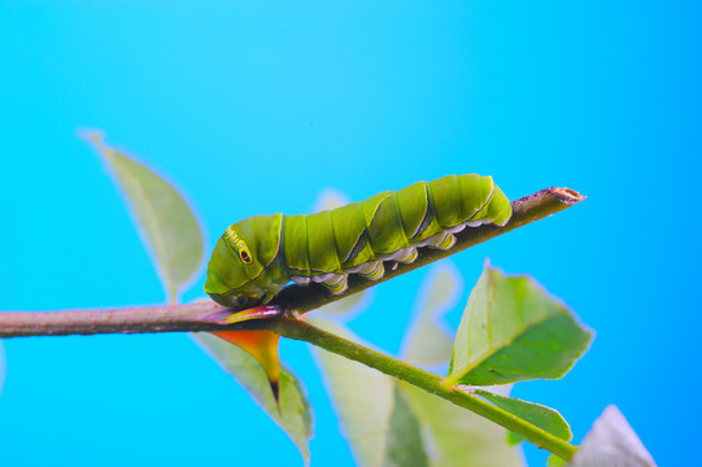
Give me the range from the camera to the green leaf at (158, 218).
Roughly 5.5 in.

